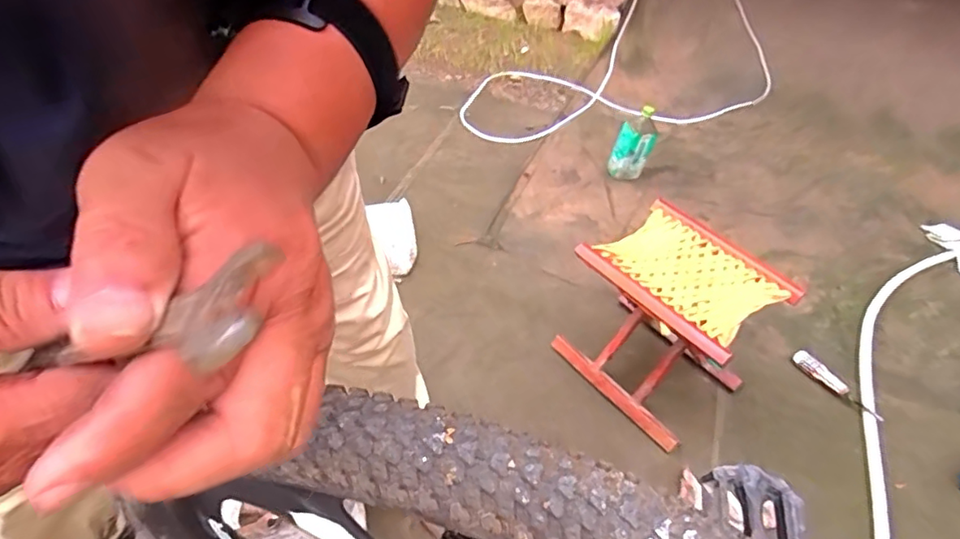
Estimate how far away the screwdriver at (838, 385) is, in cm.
121.6
